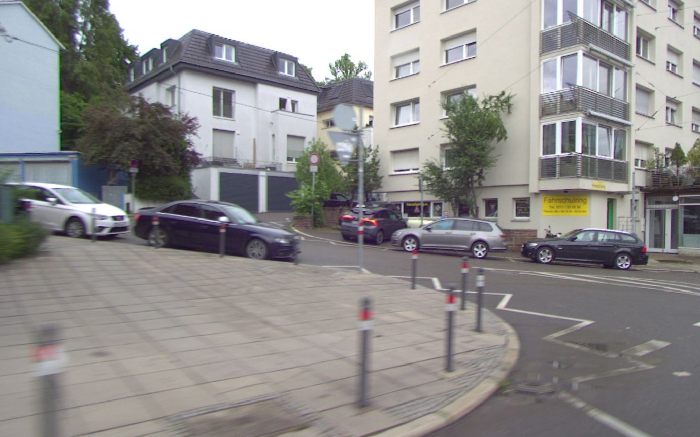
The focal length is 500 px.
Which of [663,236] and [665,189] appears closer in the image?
[665,189]

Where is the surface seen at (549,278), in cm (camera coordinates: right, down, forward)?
(504, 146, 1248)

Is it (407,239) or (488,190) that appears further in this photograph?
(488,190)

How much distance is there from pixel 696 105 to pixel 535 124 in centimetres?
1476

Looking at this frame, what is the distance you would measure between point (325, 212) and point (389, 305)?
18970 mm

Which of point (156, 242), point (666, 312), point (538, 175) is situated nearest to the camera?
point (666, 312)

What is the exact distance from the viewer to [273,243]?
43.5 feet

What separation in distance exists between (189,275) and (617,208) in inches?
845

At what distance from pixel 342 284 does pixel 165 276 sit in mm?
3295

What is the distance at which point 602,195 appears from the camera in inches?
894

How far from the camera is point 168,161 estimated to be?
27156mm

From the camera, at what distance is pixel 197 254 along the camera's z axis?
1247cm

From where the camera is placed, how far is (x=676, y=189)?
24.6 meters

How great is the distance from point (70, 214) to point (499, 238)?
14017 millimetres

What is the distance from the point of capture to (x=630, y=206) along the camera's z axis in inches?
964

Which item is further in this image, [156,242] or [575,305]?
[156,242]

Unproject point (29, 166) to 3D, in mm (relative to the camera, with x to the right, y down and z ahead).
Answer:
(-16658, -2609, 27198)

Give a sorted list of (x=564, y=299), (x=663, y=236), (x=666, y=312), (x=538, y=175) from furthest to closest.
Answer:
(x=663, y=236)
(x=538, y=175)
(x=564, y=299)
(x=666, y=312)

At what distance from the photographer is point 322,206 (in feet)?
93.0

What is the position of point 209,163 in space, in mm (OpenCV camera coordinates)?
(-9111, -3447, 33479)

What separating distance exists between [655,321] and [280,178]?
29.6 metres

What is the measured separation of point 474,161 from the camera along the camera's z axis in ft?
76.7

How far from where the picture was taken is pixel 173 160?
2913cm
